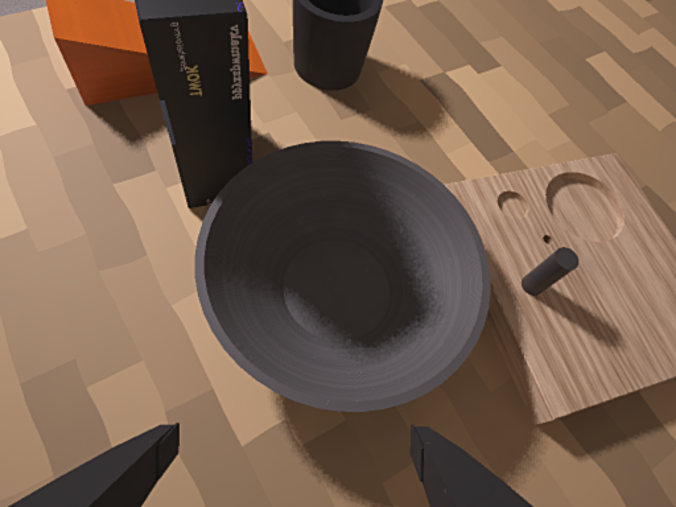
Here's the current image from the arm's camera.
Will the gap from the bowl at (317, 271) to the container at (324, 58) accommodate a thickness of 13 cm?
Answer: Nope
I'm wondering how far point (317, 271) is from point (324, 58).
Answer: Approx. 13 cm
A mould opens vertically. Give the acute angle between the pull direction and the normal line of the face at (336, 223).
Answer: Approx. 43 degrees
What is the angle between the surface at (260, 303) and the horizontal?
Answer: Approx. 44 degrees
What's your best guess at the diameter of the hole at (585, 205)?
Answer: Approx. 5 cm
